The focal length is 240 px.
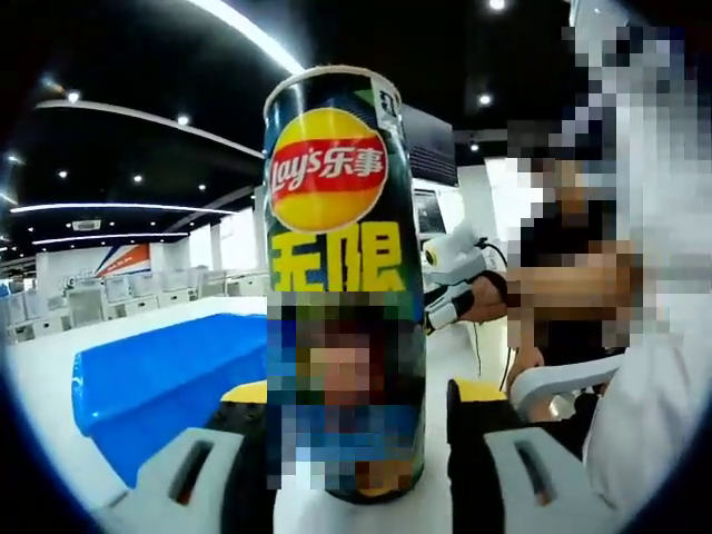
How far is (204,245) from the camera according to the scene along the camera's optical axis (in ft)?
16.16

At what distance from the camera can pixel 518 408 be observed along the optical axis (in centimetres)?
26.0

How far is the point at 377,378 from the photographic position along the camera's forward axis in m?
0.07

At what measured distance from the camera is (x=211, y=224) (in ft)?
16.39

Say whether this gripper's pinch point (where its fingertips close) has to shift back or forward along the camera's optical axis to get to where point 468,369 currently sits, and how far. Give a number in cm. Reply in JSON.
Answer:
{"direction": "forward", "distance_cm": 9.1}

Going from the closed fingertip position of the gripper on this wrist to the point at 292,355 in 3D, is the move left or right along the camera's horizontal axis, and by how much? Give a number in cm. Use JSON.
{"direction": "left", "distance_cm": 2.0}

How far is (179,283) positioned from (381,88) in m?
2.71

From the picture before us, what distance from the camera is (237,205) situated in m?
4.88

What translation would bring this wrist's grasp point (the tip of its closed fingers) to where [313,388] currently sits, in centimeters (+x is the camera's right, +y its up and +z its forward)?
(-1.3, 1.4, -5.9)

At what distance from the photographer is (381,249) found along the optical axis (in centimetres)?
7.4

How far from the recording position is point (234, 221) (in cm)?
495.5

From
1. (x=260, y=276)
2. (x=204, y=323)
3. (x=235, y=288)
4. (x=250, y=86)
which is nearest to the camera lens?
(x=204, y=323)

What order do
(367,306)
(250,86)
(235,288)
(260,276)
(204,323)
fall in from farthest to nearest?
(260,276) > (235,288) > (250,86) > (204,323) > (367,306)

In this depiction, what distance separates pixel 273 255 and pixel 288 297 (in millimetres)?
17

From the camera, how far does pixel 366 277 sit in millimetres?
72

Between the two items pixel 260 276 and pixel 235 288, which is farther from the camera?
pixel 260 276

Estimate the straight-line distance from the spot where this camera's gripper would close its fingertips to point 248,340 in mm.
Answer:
191

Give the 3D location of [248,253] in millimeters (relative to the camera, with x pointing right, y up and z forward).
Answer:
(-2572, 407, 4796)

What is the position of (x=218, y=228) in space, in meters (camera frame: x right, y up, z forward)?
(-3.622, 1.065, 4.986)

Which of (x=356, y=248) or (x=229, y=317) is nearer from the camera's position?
(x=356, y=248)

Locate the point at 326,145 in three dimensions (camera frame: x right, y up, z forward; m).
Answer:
(-0.012, 0.042, 0.069)

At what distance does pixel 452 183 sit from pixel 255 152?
321.7 cm

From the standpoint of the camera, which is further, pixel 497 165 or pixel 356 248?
pixel 497 165

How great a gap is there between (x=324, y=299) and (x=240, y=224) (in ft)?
18.84

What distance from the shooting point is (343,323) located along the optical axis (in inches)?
2.73

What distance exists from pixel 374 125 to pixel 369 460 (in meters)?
0.12

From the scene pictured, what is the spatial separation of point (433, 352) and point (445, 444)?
163 mm
